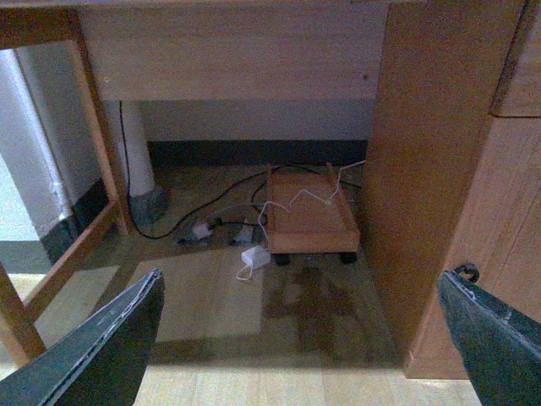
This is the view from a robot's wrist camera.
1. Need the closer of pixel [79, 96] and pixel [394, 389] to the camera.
Pixel [394, 389]
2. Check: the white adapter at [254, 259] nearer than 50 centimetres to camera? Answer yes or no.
No
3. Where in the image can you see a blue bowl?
Not visible
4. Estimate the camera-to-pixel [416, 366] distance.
64 centimetres
